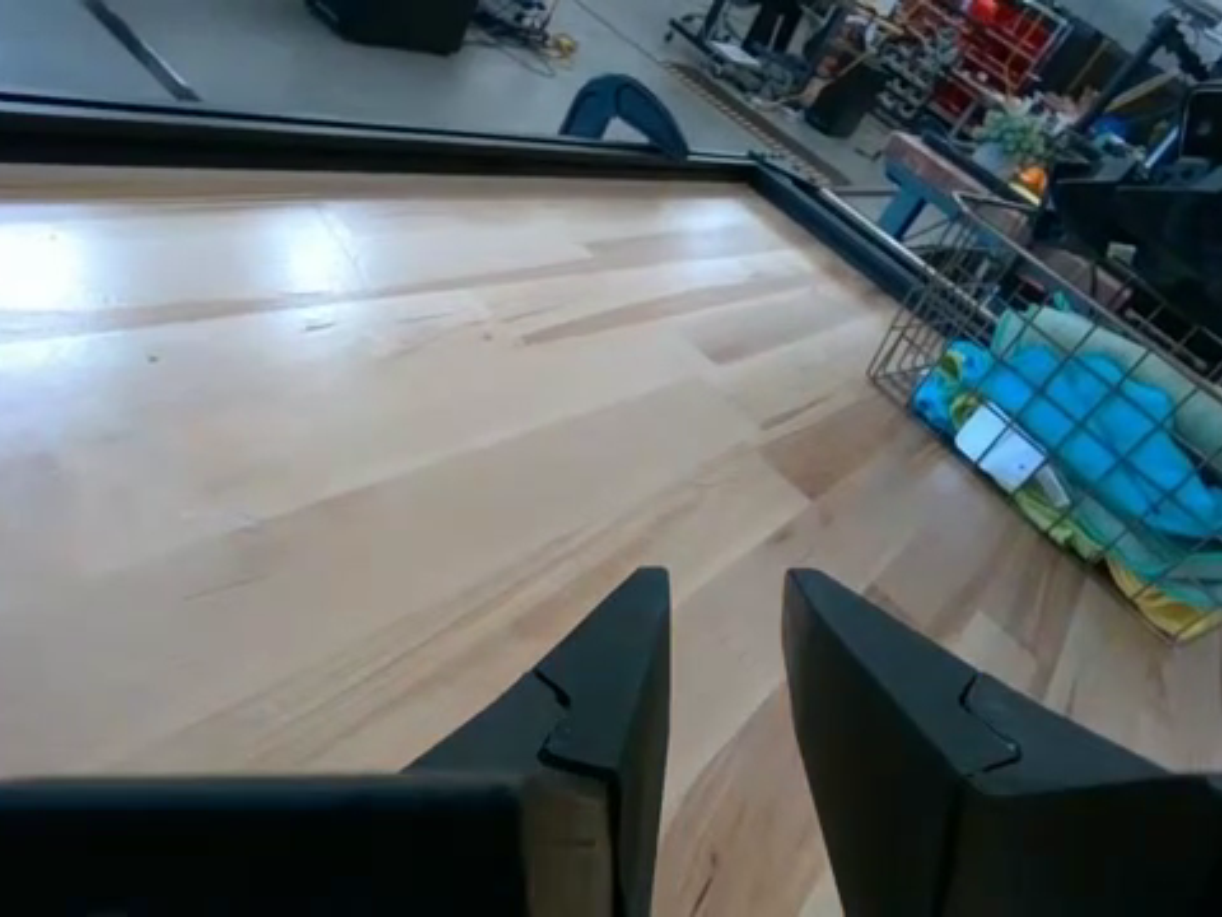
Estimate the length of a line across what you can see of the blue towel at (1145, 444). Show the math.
True span: about 6.8 cm
Edge pixels: (1113, 510), (1168, 398)
Span in pixels = sqrt((1168 - 1113)^2 + (510 - 398)^2) = 125 px
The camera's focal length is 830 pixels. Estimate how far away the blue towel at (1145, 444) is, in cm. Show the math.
Depth = focal length * true span / span in pixels = 830 * 6.8 / 125 = 45.2 cm
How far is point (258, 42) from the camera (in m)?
2.558
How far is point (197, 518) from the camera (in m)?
0.223
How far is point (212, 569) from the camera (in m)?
0.213
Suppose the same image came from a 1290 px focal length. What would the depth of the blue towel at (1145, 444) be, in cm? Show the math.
Depth = focal length * true span / span in pixels = 1290 * 6.8 / 125 = 70.2 cm
